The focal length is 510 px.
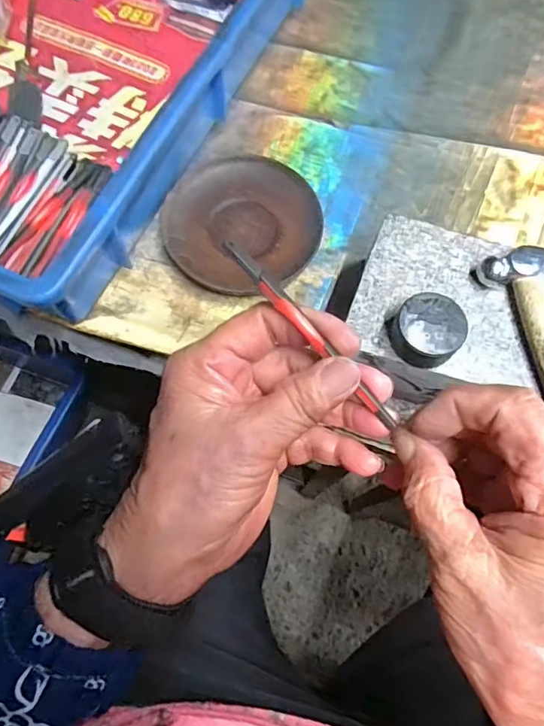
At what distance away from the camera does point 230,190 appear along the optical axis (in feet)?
1.28

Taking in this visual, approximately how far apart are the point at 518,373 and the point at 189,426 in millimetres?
194

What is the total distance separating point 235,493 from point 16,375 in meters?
0.48

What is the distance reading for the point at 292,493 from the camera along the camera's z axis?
2.739 feet

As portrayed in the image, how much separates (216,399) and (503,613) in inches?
4.88

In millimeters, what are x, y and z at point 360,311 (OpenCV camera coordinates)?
(52, -30, 301)

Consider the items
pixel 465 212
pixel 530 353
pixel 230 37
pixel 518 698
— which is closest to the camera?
pixel 518 698

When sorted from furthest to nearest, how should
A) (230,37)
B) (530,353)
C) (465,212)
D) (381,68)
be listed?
(381,68) → (465,212) → (230,37) → (530,353)

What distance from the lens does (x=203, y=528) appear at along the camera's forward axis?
0.615ft

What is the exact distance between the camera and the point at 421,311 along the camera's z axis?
27.9 cm

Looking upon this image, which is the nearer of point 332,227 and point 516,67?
point 332,227

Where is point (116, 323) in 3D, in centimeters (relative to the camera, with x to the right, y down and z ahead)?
(-10.9, -2.8, 35.9)

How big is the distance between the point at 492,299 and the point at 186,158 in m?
0.25

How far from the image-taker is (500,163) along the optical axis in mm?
413

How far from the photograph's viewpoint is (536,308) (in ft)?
0.94

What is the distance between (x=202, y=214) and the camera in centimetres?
38.0

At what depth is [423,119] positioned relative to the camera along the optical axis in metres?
0.42

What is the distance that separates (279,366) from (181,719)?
0.19 m

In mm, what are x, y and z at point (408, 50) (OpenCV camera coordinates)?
(120, -273, 450)

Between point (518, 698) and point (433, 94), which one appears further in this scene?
point (433, 94)

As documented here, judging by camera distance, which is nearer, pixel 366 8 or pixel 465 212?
pixel 465 212

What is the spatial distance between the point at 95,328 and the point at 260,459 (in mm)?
213

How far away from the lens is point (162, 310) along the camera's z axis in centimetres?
36.8
